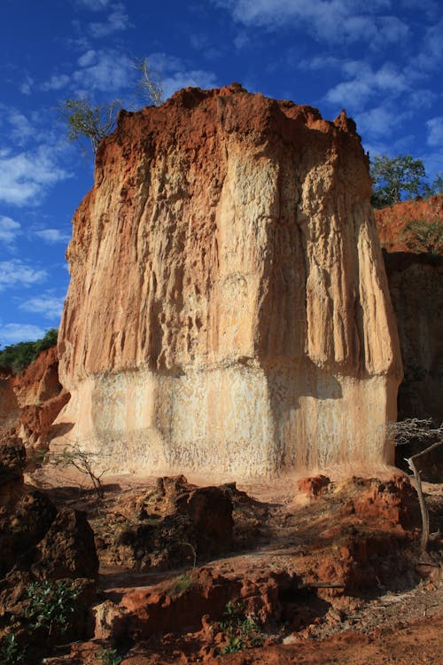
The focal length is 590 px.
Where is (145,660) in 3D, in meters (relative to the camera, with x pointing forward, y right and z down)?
(5.38, -0.69, 2.99)

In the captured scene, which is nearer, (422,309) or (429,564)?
(429,564)

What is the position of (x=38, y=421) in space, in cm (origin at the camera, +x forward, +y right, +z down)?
(1859, -577, 281)

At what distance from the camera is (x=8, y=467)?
724 centimetres

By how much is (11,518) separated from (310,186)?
11.7m

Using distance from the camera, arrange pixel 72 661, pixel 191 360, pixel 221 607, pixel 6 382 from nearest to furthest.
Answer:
pixel 72 661, pixel 221 607, pixel 191 360, pixel 6 382

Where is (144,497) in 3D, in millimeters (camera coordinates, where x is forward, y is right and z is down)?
(10180, -1324, 2855)

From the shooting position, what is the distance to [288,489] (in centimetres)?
1277

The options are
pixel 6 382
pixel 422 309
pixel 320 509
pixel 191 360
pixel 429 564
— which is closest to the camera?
pixel 429 564

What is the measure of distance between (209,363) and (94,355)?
3252 mm

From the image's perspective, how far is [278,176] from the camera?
1527 cm

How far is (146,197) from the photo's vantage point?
16.5 m

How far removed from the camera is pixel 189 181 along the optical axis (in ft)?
53.5

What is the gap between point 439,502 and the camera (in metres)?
11.2

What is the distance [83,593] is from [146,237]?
38.0 ft

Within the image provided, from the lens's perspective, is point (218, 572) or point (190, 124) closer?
point (218, 572)

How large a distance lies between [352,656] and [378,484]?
4.49 m

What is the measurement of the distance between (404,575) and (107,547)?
4095 mm

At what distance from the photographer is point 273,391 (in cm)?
1409

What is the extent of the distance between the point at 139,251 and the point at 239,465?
21.1 feet

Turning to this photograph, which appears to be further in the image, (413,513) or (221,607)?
(413,513)

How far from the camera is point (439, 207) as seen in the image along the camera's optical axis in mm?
25844

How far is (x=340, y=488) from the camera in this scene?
1117cm
